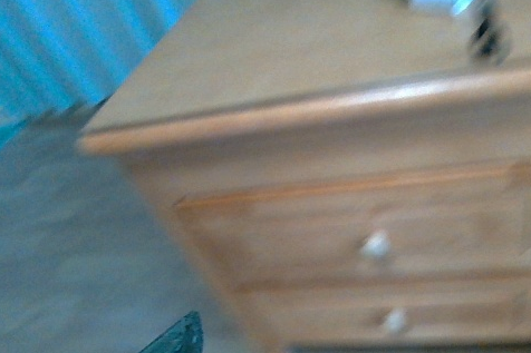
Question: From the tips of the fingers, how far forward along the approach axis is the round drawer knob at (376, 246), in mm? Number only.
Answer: 296

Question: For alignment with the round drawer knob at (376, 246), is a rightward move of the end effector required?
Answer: yes

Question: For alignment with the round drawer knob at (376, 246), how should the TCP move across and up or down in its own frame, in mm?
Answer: right by 38 / down by 171

